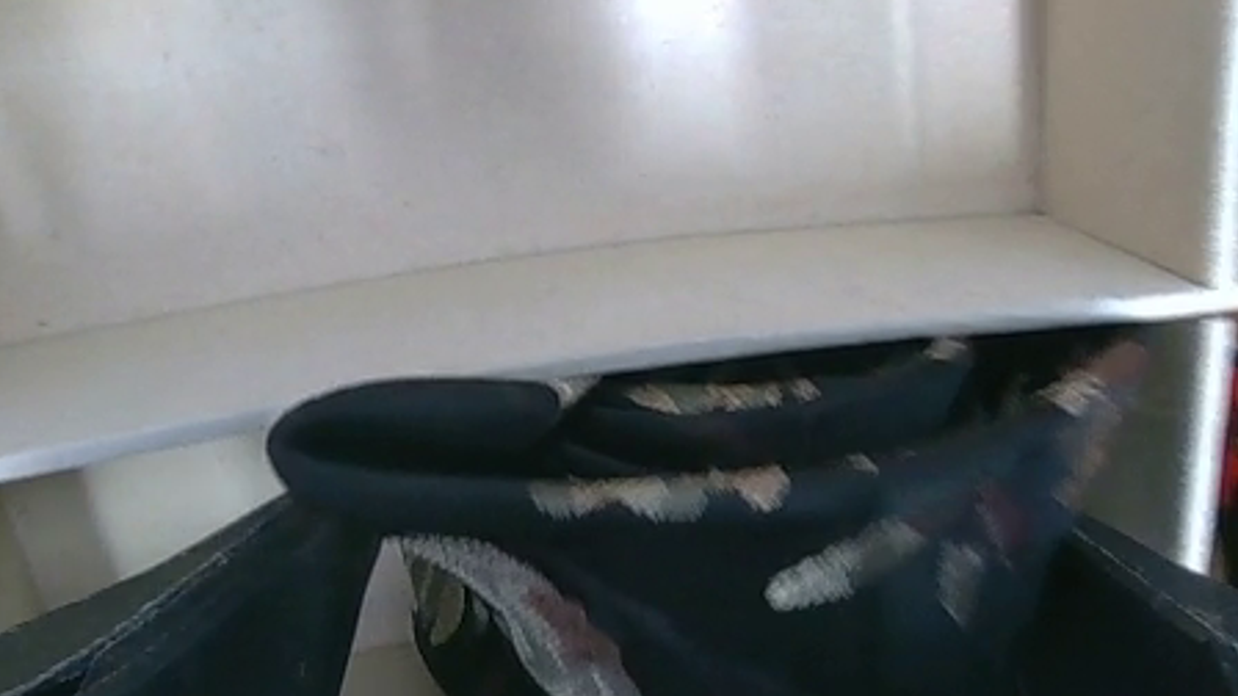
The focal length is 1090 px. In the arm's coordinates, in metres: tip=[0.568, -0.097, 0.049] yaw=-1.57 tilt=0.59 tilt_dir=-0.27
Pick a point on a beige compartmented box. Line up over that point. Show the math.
Beige compartmented box: pixel (280, 51)
Where the gripper would land: (680, 506)
Gap right in the picture ≈ -0.050 m
Gap up in the picture ≈ 0.060 m
Picture right, in the arm's axes = (cos(yaw), sin(yaw)) = (cos(-1.57), sin(-1.57)) = (0.001, -1.000)
Picture up, in the arm's axes = (-sin(yaw), cos(yaw)) = (1.000, 0.001)
Move = gap right × picture right + gap up × picture up = -0.050 × (0.001, -1.000) + 0.060 × (1.000, 0.001) = (0.060, 0.050) m
Target = tip + move = (0.568, -0.097) + (0.060, 0.050) = (0.628, -0.047) m
Length of the move = √(0.060² + 0.050²) = 0.078 m
Lined up before the move (within 0.02 m)? 0.078 ≥ 0.02, so no
